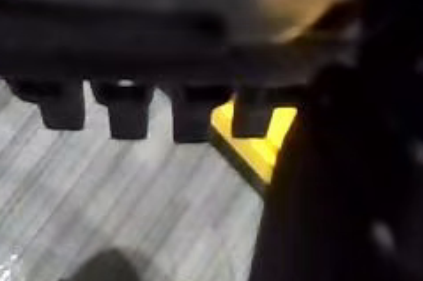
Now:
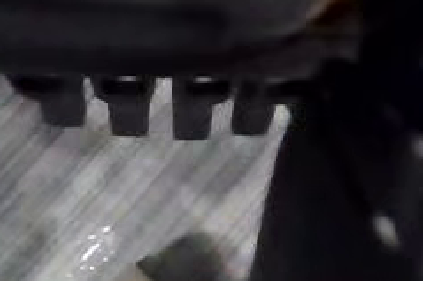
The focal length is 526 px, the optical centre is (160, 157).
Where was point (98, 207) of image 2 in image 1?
[3, 236]
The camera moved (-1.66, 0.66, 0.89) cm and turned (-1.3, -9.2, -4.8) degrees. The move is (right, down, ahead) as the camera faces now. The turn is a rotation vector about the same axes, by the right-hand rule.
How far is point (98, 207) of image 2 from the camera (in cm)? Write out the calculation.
In image 1: (3, 236)
Lens distortion: small
Corrected for the turn = (3, 236) rotated by (1.3, 9.2, 4.8) degrees = (86, 212)
Disparity in x = 86 - 98 = -12 px
Pixels from centre = 86 - 160 = -74 px
Depth = (focal length * move right - pixels from centre * move ahead) / disparity = (526 * (-1.66) - (-74) * 0.89) / (-12) = (-873.16 - (-65.86)) / (-12) = -807.3 / (-12) = 67.3 cm
